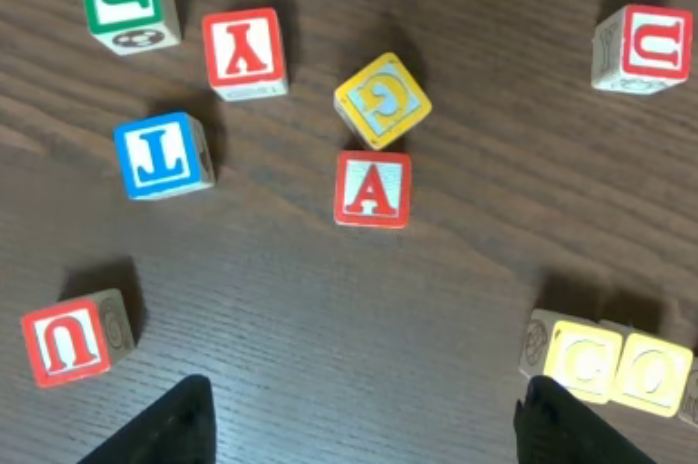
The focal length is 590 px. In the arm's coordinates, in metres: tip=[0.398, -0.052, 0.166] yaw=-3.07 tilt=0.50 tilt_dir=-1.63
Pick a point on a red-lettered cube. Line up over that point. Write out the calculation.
Red-lettered cube: pixel (243, 37)
Going straight down, the gripper lands at: (332, 292)
Error right in the picture ~ -0.039 m
Error up in the picture ~ 0.106 m
Picture right, in the arm's axes = (cos(yaw), sin(yaw)) = (cos(-3.07), sin(-3.07)) = (-0.997, -0.072)
Picture up, in the arm's axes = (-sin(yaw), cos(yaw)) = (0.072, -0.997)
Move = error right * picture right + error up * picture up = -0.039 * (-0.997, -0.072) + 0.106 * (0.072, -0.997) = (0.047, -0.103) m
New position = tip + move = (0.398, -0.052) + (0.047, -0.103) = (0.445, -0.155) m
Length of the move = sqrt(0.047**2 + (-0.103)**2) = 0.113 m
Lined up already (within 0.02 m)? 0.113 >= 0.02, so no
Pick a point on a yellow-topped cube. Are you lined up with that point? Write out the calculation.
Yellow-topped cube: pixel (381, 100)
Going straight down, the gripper lands at: (332, 292)
Error right in the picture ~ 0.018 m
Error up in the picture ~ 0.081 m
Picture right, in the arm's axes = (cos(yaw), sin(yaw)) = (cos(-3.07), sin(-3.07)) = (-0.997, -0.072)
Picture up, in the arm's axes = (-sin(yaw), cos(yaw)) = (0.072, -0.997)
Move = error right * picture right + error up * picture up = 0.018 * (-0.997, -0.072) + 0.081 * (0.072, -0.997) = (-0.012, -0.082) m
New position = tip + move = (0.398, -0.052) + (-0.012, -0.082) = (0.386, -0.134) m
Length of the move = sqrt((-0.012)**2 + (-0.082)**2) = 0.083 m
Lined up (within 0.02 m)? 0.083 >= 0.02, so no
